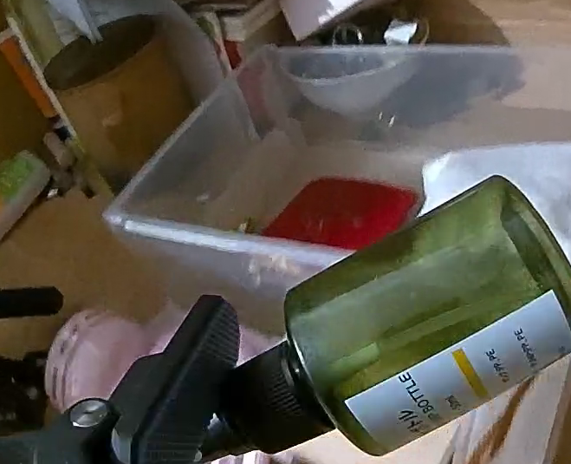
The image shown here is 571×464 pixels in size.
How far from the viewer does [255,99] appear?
0.34 metres

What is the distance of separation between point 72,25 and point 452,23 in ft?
1.00

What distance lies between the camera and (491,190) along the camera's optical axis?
0.329ft

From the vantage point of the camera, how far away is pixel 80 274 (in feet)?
1.20

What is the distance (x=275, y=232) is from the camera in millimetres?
302

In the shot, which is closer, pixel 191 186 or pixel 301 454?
pixel 301 454

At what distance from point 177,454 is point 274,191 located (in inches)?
10.86

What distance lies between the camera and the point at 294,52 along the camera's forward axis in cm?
33.0

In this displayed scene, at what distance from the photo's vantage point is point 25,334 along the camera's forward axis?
33.9cm

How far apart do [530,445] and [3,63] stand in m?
0.51

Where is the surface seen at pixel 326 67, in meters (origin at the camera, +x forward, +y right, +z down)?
(0.327, 0.024, -0.104)

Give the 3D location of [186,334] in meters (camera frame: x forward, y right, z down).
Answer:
(0.102, -0.020, 0.020)

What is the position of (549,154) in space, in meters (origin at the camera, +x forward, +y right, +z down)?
(0.242, 0.131, -0.037)

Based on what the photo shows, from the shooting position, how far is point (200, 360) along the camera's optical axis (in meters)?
0.10

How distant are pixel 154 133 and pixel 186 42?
0.07 m

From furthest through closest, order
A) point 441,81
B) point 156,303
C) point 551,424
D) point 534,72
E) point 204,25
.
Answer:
point 204,25, point 156,303, point 441,81, point 534,72, point 551,424

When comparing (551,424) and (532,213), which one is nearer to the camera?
(532,213)

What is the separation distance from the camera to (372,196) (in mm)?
300

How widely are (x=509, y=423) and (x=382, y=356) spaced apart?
0.256 feet

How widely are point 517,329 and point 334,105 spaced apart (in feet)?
0.93

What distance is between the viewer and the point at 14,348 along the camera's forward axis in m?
0.33

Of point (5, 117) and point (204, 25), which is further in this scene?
point (5, 117)

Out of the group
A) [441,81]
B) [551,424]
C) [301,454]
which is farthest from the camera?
[441,81]
